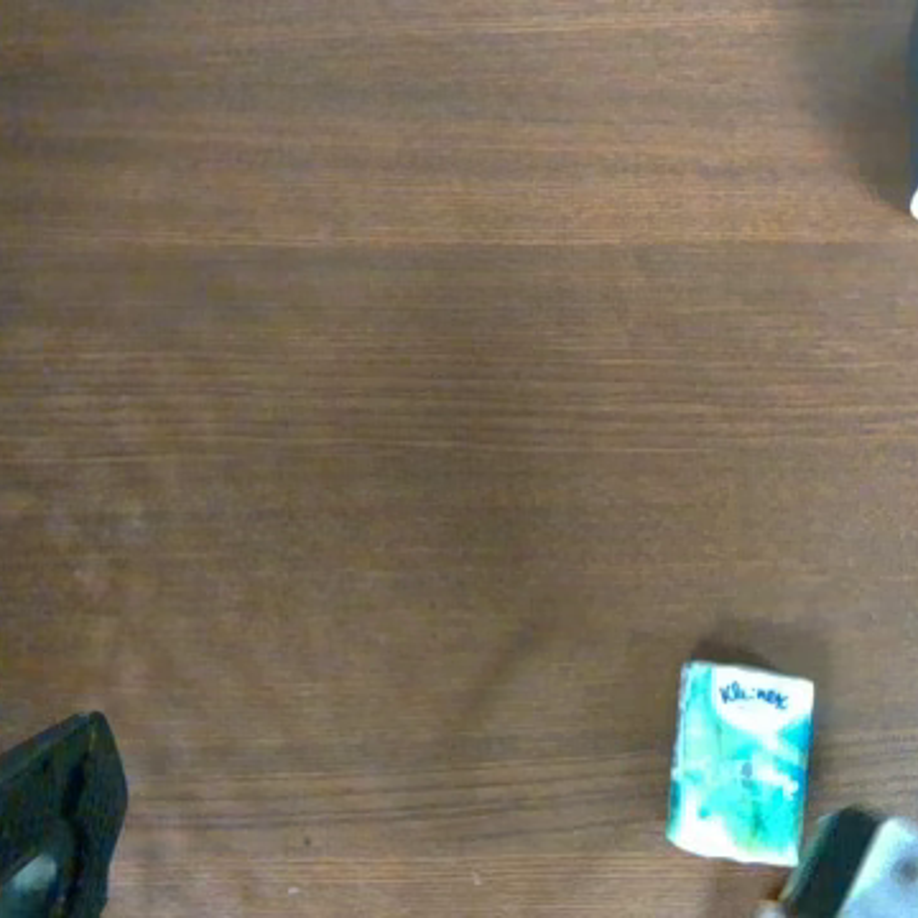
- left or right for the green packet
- Right.
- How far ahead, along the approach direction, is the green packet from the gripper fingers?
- Around 19.5 centimetres.
